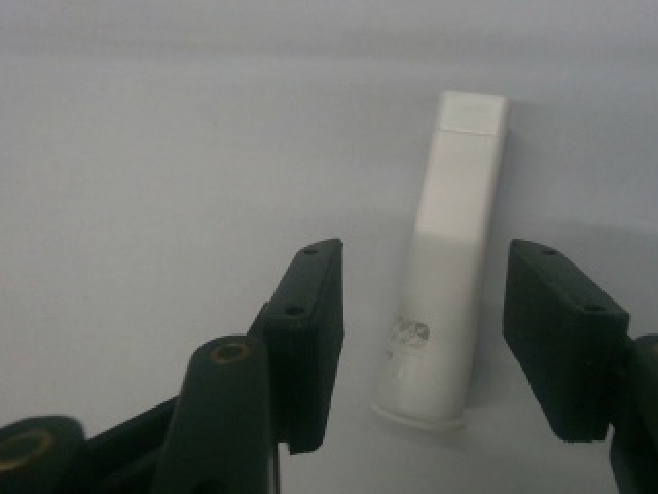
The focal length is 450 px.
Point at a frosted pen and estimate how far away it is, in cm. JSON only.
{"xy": [418, 400], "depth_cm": 11.2}
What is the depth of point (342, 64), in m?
0.152
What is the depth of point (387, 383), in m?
0.116
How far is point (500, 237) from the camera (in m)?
0.135
